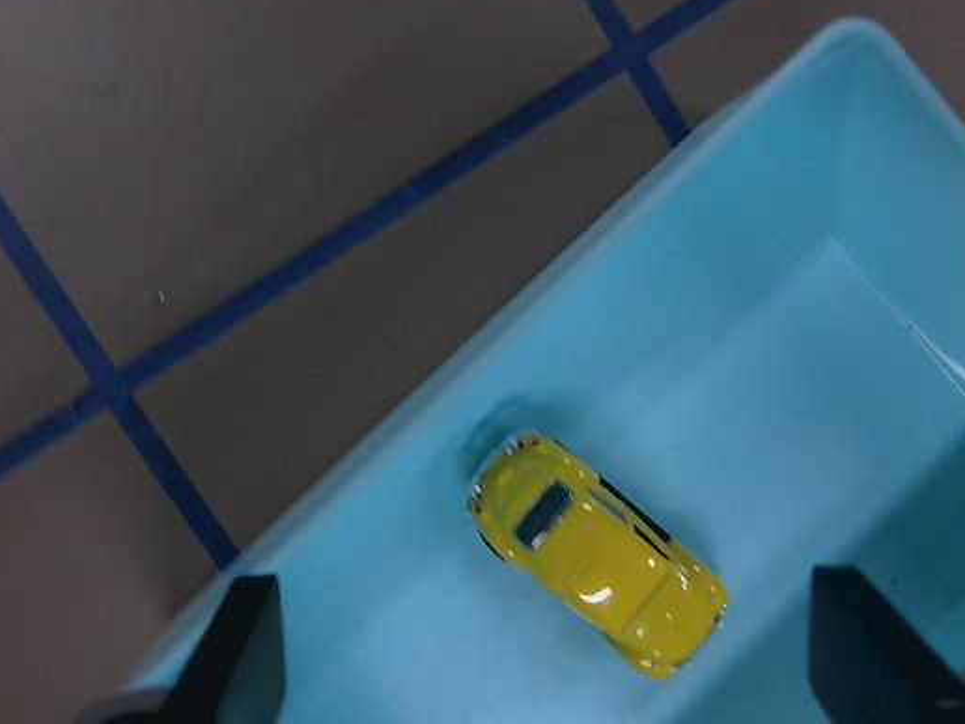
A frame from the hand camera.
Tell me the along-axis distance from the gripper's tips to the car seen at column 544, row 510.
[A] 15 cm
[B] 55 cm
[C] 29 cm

A

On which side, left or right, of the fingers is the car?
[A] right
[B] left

A

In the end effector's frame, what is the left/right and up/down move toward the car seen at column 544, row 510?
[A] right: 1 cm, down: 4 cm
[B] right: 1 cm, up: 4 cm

A

